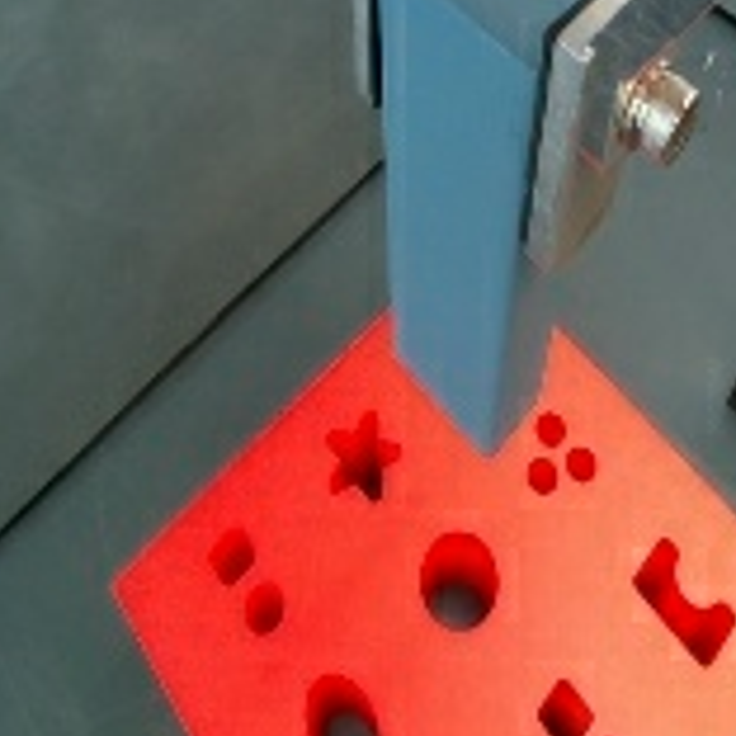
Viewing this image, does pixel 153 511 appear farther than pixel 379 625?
Yes

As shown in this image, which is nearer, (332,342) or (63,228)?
(63,228)

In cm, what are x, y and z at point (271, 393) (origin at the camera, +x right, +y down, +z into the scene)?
(-5.6, 1.1, 44.1)

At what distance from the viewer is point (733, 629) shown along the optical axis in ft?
1.051

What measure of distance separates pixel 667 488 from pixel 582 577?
5.6cm

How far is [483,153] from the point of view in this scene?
13.0cm

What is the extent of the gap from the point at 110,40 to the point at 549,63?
0.360m

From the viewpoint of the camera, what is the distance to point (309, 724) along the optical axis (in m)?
0.326

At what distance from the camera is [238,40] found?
44.7cm

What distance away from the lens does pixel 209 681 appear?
12.96 inches

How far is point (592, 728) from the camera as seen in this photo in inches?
12.17

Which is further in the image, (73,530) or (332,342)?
(332,342)

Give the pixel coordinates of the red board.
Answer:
(483, 606)

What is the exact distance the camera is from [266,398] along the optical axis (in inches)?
17.29

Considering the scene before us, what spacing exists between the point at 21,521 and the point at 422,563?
0.226 metres

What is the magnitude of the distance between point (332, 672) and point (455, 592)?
7.5cm

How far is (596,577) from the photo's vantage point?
333 mm

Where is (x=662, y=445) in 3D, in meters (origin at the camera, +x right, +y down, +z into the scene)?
(0.146, 0.029, 0.357)
